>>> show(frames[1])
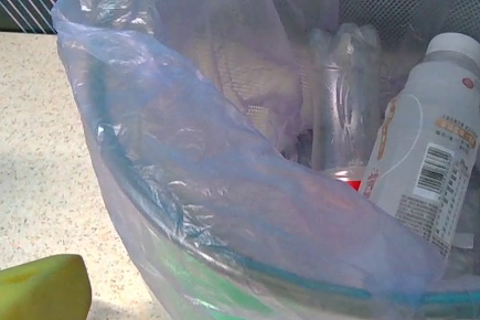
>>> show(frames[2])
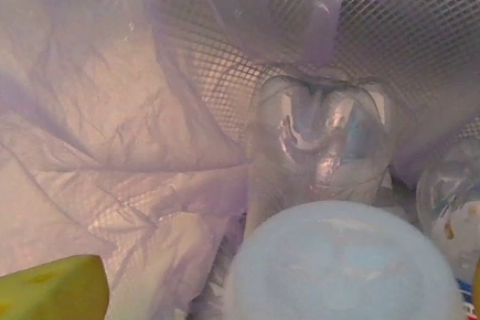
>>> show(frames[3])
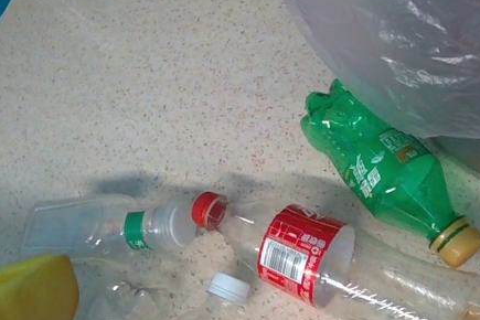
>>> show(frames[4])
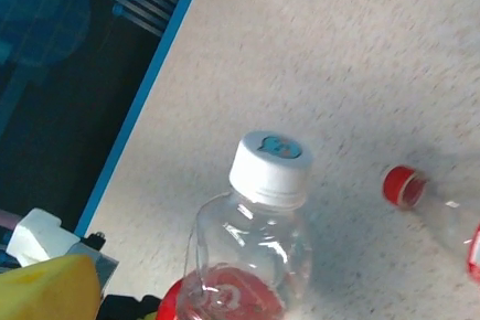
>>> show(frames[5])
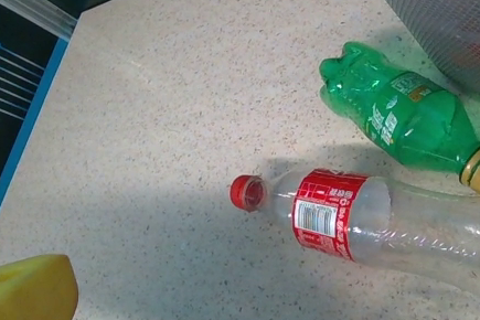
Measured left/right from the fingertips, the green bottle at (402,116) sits 7.8 cm right.
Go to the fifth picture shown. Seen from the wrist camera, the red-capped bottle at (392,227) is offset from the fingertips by 6.6 cm right.
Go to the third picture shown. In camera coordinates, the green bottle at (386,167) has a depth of 29.2 cm.
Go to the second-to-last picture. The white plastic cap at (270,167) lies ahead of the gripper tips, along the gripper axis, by 7.3 cm.
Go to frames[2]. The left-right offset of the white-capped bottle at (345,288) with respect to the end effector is 1.2 cm right.
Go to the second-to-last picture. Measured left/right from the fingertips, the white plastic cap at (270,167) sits 0.6 cm left.
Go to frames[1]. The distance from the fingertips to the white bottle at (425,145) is 21.1 cm.
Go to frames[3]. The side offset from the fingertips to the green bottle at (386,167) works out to 6.8 cm right.
